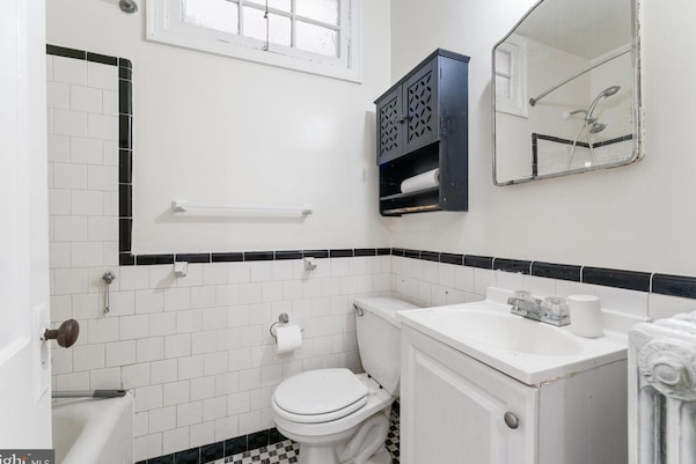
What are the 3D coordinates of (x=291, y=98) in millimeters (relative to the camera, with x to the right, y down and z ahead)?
(-321, -752, 1718)

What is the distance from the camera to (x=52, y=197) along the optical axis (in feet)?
4.24

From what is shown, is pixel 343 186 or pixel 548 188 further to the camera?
pixel 343 186

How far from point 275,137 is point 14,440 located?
4.85ft

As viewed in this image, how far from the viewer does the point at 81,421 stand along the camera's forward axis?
48.7 inches

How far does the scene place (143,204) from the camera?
56.9 inches

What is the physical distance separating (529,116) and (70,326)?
4.80ft

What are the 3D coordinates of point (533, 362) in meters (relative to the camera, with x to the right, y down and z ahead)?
(0.42, 0.30, 0.70)

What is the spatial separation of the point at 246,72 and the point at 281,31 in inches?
14.0

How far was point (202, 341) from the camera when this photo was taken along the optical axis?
1.54 m

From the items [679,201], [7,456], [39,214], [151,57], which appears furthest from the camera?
[151,57]

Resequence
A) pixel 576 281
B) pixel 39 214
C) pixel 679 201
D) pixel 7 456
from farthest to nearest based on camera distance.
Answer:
1. pixel 576 281
2. pixel 679 201
3. pixel 39 214
4. pixel 7 456

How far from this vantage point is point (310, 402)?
1321 millimetres

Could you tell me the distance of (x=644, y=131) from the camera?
0.84 m

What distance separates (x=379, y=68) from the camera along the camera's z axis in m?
1.97

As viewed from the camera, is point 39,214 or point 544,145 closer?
point 39,214

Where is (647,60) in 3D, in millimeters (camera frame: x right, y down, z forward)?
(812, -465, 834)

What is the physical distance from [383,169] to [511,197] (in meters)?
0.85

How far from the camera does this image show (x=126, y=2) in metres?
1.39

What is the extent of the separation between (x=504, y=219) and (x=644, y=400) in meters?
0.80

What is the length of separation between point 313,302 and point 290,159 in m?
0.83

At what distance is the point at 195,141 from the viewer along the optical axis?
153 centimetres

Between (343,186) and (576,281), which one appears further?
(343,186)
